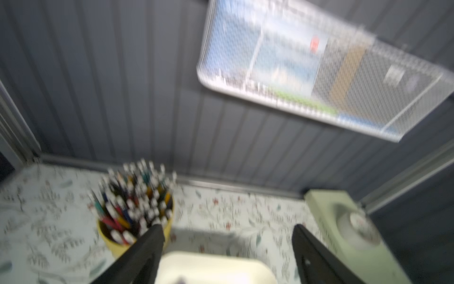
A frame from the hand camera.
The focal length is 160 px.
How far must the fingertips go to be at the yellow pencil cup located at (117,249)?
Estimated at 243 millimeters.
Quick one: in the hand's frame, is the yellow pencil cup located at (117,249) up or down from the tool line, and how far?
Go 157 millimeters down.
